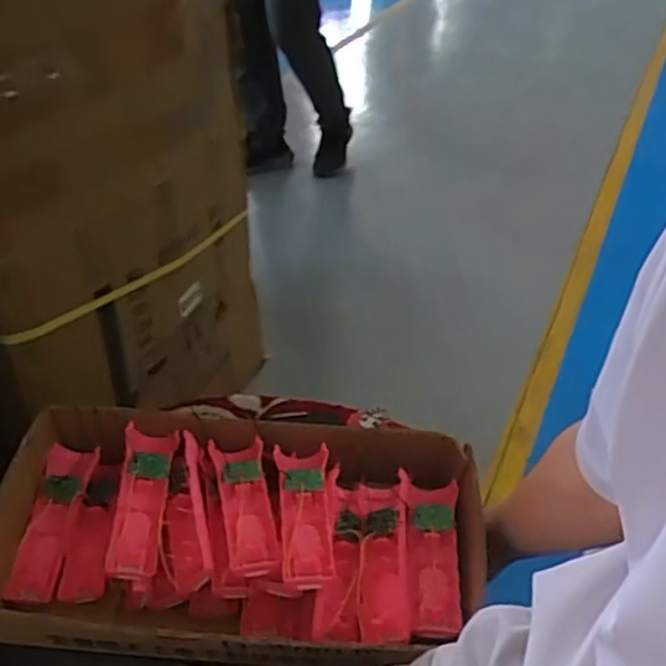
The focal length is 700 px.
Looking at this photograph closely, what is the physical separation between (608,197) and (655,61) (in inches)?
35.66

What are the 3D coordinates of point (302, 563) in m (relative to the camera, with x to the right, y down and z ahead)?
(-0.026, 0.195, 0.592)

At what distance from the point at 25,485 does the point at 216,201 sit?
1.969 ft

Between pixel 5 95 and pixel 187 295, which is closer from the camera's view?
pixel 5 95

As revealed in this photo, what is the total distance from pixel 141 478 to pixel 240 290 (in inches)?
26.03

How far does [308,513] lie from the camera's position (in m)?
0.635

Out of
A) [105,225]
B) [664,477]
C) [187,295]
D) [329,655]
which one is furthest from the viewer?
[187,295]

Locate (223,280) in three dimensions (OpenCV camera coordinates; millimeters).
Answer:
(-188, -90, 1203)

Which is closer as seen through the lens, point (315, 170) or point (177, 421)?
point (177, 421)

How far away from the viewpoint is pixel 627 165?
6.915 feet

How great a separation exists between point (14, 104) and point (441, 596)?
66.0 cm

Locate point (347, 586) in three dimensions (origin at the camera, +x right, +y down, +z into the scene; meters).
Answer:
(0.012, 0.217, 0.600)

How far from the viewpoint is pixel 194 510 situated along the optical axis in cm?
64.7

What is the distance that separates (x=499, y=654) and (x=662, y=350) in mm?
222

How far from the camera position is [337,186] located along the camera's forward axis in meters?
2.835

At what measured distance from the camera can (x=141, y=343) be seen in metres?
1.043

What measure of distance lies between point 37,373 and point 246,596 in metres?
0.433

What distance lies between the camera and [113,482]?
2.395 feet

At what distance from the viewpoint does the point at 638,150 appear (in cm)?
218.6

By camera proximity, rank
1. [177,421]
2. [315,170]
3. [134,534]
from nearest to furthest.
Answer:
[134,534] < [177,421] < [315,170]

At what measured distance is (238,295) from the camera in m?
1.292

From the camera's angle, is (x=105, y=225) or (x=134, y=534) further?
(x=105, y=225)

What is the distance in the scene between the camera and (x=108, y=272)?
41.04 inches
